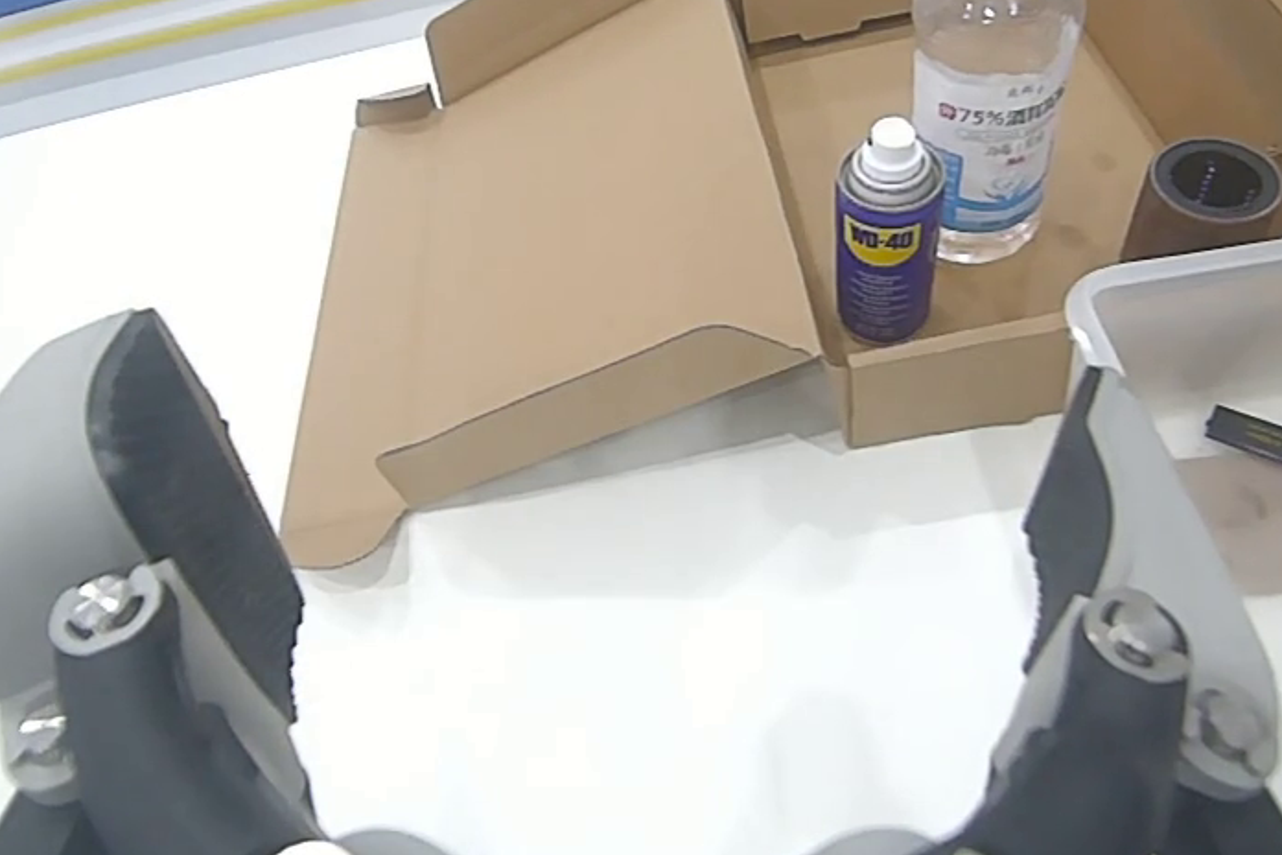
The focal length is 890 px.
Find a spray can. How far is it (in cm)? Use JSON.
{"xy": [886, 201], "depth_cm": 35.5}
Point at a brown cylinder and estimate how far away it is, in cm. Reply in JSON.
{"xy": [1205, 194], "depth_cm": 37.5}
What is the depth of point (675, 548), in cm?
38.1
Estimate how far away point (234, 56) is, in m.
2.38
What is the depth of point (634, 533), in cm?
39.0
